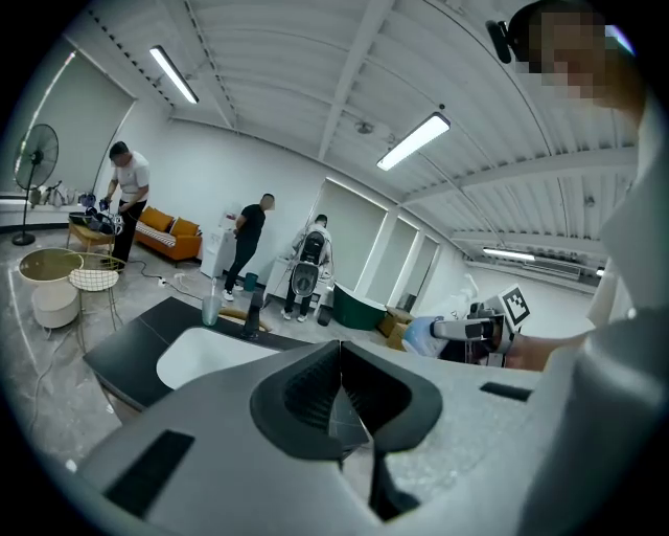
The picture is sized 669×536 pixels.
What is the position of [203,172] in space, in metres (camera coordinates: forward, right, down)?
(2.240, -2.559, -1.786)

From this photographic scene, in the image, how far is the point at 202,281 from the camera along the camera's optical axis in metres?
2.009

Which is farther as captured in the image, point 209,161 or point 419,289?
point 419,289

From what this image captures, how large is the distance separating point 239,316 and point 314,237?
1.420 meters

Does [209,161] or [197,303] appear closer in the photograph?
[197,303]

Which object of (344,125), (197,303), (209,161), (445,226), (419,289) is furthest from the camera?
(419,289)

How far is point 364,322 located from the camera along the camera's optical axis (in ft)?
9.383

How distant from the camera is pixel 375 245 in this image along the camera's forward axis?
3.354 meters

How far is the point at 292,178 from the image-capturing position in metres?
2.716

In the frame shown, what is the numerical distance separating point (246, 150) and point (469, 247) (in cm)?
592.1

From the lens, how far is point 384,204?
3250 millimetres

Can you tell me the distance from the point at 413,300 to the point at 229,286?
4.169 metres

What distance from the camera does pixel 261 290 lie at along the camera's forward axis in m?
2.736

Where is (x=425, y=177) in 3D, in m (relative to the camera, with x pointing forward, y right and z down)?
(2.137, 1.422, -1.396)

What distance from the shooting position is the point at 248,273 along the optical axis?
2.456 meters

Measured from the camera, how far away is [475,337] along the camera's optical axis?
0.549 ft

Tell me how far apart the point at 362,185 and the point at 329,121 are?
64.27 inches
